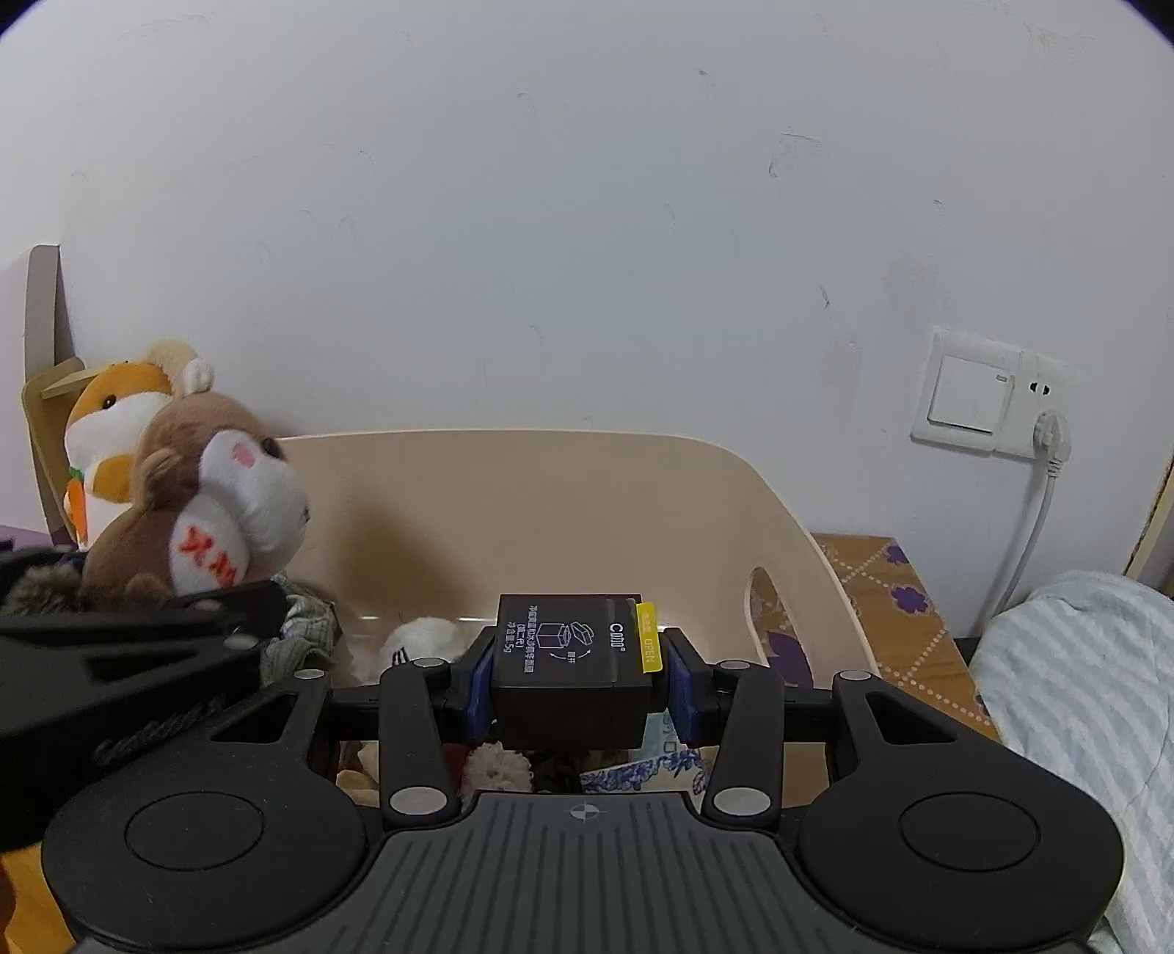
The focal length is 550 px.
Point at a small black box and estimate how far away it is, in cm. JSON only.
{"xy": [572, 687], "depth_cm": 11.5}
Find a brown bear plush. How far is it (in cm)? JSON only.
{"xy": [218, 511], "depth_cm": 13.9}
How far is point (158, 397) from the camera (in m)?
0.259
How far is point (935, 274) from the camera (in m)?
0.301
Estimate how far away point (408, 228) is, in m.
0.322
